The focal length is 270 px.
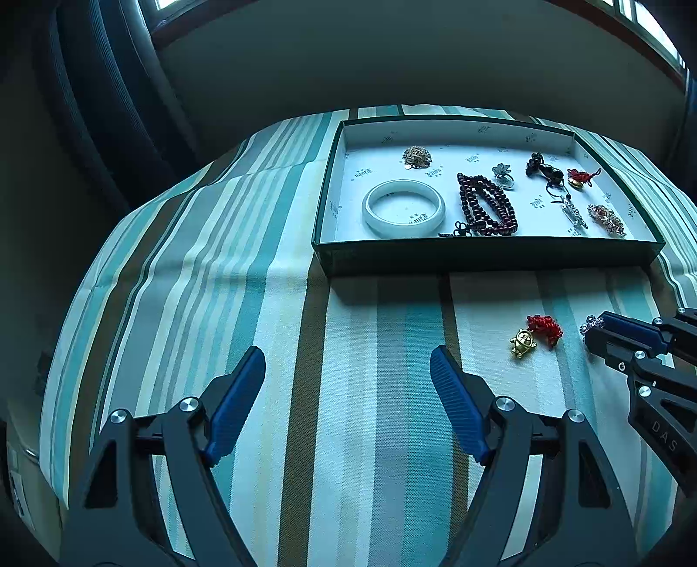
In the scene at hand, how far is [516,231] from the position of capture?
0.187 metres

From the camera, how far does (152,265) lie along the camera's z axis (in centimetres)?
24.1

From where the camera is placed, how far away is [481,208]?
0.625ft

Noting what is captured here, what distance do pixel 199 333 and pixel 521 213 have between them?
28.9 cm

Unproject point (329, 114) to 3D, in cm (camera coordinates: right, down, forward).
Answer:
(-3.4, -32.1, 44.3)

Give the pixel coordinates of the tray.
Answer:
(479,257)

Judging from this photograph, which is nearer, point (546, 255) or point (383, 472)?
point (383, 472)

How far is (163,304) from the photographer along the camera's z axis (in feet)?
0.674

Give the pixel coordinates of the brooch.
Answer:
(590, 322)

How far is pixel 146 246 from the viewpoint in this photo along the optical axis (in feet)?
0.886

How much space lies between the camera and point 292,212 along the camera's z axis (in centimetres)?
24.6

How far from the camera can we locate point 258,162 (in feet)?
1.206

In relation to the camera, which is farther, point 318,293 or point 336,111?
point 336,111

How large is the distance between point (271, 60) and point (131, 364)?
73.7cm

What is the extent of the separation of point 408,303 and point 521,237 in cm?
8.5

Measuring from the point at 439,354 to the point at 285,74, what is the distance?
0.758 meters

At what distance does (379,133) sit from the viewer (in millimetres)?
289

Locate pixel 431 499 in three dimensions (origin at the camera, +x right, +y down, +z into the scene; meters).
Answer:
(0.043, 0.112, 0.099)

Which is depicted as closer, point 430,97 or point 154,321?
point 154,321
